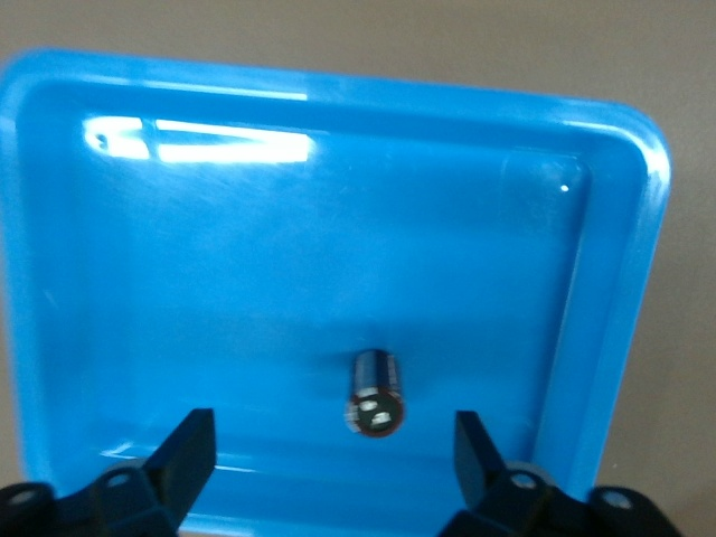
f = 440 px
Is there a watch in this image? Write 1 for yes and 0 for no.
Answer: 0
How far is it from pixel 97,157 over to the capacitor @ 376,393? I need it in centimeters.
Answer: The capacitor @ 376,393 lies at a distance from pixel 97,157 of about 19.8 cm.
